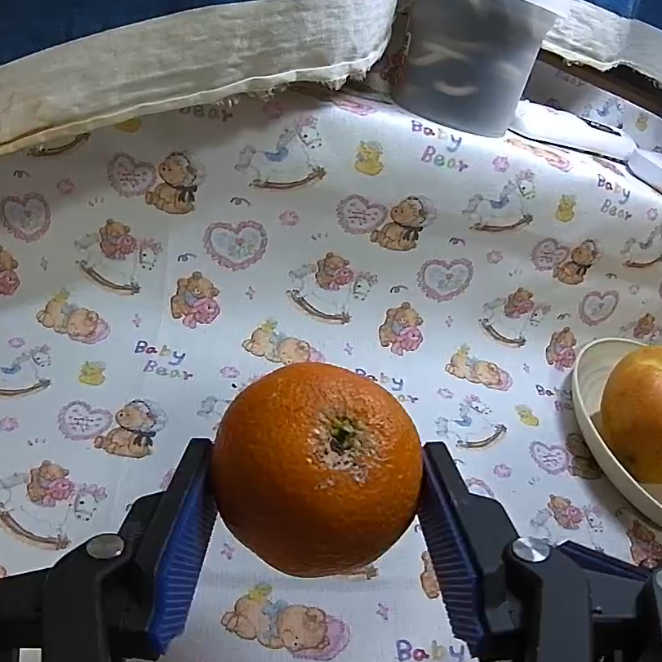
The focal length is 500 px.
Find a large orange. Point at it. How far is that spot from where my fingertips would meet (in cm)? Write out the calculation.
Where the fingertips would meet: at (311, 452), depth ~ 13.1 cm
Large orange: at (317, 468), depth ~ 9.5 cm
Forward = object depth - fingertip depth = 9.5 - 13.1 = -3.6 cm
Right of the fingertips ~ 0.1 cm
Down from the fingertips ~ -0.6 cm
Distance = sqrt(forward**2 + right**2 + down**2) = sqrt((-3.6)**2 + 0.1**2 + (-0.6)**2) = 3.7 cm
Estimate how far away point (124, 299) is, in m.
0.29
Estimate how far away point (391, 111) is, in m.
0.27
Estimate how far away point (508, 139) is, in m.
0.28
